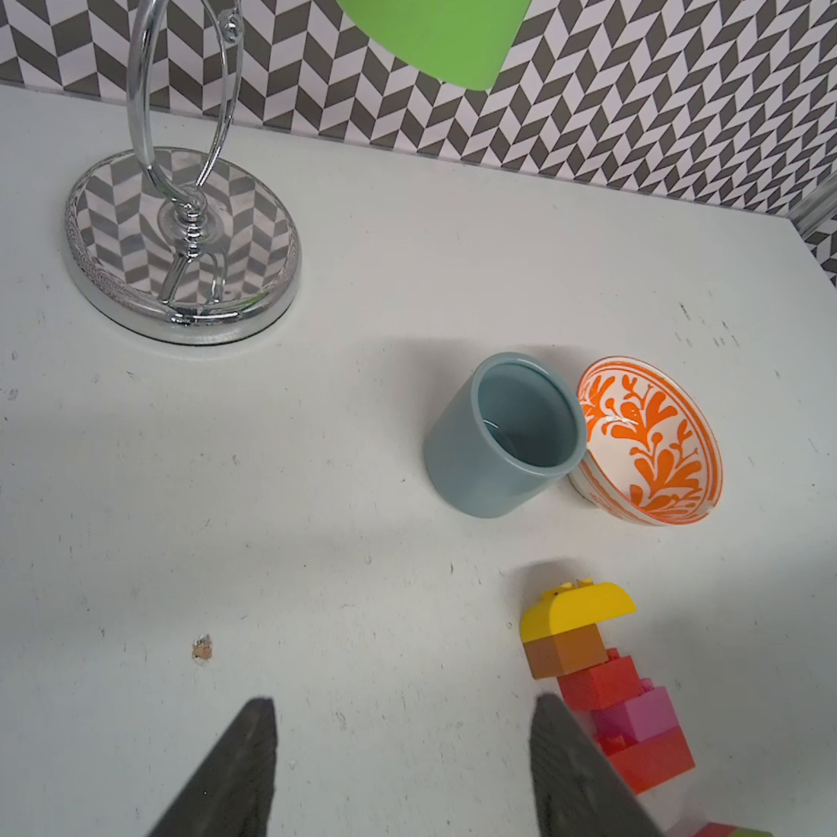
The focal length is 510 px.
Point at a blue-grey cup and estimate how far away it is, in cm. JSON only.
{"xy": [478, 455], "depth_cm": 28.5}
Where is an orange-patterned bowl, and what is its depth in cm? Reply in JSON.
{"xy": [650, 471], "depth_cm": 37.7}
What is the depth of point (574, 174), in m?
0.57
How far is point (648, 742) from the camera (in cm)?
27.3
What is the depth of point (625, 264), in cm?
52.2
